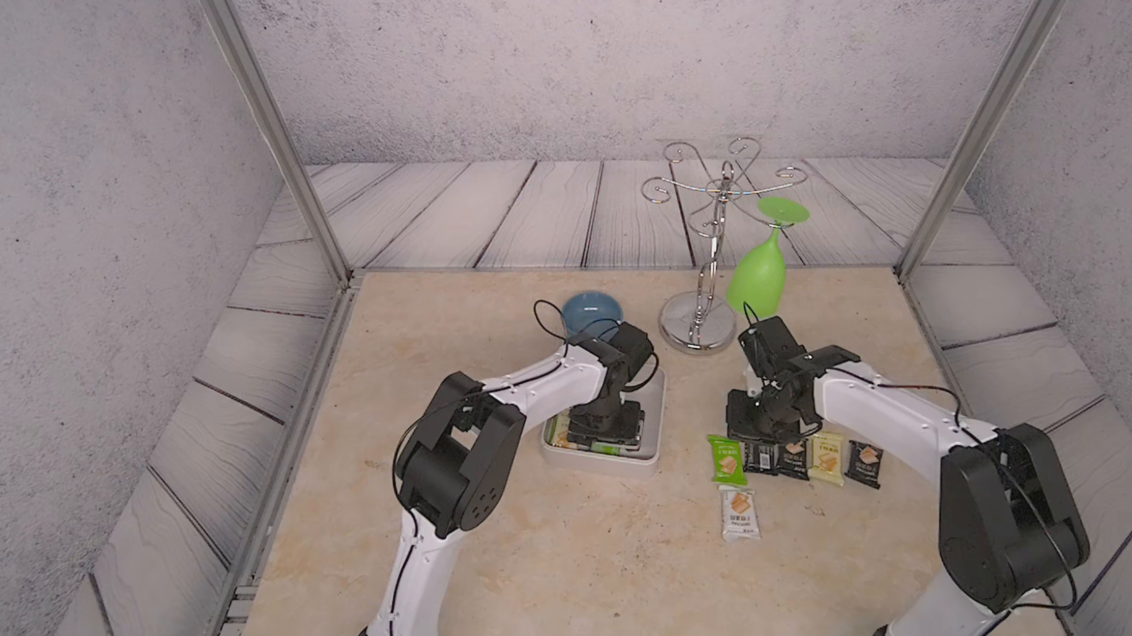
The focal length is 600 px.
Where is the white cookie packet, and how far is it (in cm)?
(740, 518), 88.2 cm
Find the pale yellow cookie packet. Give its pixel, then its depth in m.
(826, 449), 0.959 m
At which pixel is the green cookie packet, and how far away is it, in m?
(728, 457), 0.949 m
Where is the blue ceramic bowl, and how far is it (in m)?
(584, 315), 1.127 m
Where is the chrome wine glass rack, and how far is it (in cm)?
(702, 322), 112.6 cm
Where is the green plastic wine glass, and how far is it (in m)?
(757, 275), 0.896 m
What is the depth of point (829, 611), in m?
0.813
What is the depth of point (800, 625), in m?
0.807
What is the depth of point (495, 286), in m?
1.228
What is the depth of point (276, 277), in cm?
104.0
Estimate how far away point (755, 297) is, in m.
0.920
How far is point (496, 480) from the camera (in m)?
0.572
